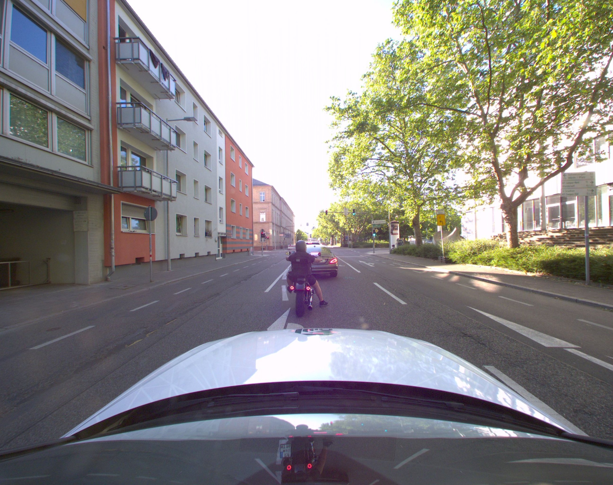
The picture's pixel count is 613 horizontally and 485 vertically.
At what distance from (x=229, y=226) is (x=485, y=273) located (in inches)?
815

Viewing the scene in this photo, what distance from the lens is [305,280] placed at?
198 inches

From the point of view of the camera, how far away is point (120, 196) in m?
10.2

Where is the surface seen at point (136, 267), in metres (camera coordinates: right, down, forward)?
(-8.50, 1.28, 11.17)

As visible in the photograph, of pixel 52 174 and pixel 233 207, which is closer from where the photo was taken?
pixel 52 174

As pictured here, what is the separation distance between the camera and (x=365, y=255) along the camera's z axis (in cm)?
2642

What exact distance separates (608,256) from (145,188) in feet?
56.8

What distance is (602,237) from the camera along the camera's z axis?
1298cm

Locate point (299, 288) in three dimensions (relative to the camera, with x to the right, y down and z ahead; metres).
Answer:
(-0.23, 0.93, 4.55)

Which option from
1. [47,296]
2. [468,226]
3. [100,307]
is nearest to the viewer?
[100,307]

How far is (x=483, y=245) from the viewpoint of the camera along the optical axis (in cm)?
1340

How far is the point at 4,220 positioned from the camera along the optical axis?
9.11 m

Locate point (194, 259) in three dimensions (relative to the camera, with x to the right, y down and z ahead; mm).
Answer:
(-8422, 1294, 16567)

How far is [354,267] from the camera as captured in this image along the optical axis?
45.1ft

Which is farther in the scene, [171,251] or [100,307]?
[171,251]

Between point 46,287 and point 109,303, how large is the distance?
3874mm

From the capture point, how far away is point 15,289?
788 centimetres

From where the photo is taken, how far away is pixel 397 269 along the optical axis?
1274 cm

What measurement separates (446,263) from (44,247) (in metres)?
19.7

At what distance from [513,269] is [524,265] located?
0.60 m

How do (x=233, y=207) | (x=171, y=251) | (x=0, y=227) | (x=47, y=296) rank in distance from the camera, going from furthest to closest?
(x=233, y=207), (x=171, y=251), (x=0, y=227), (x=47, y=296)

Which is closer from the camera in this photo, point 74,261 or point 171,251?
point 74,261

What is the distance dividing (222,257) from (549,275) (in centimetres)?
2227
